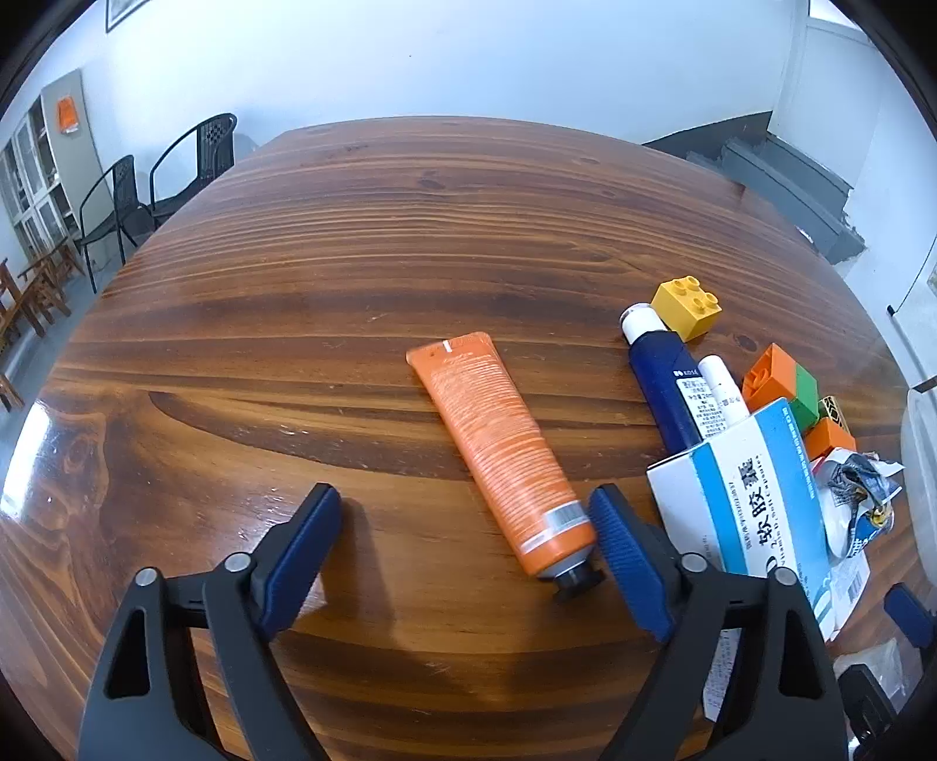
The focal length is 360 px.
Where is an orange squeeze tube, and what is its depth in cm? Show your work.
Location: (498, 445)
Opposite edges: (475, 482), (547, 443)
Apparent span = √((547 - 475)² + (482 - 443)²) = 82 px
True span ≈ 2.8 cm
Distance from the camera = focal length × true span / apparent span = 360 × 2.8 / 82 = 12.3 cm
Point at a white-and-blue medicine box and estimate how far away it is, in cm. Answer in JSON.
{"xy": [755, 498], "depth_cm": 7.9}
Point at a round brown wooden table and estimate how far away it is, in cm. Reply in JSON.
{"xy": [351, 246], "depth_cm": 22.0}
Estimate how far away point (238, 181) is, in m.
0.327
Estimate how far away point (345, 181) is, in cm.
29.3
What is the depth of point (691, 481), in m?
0.085
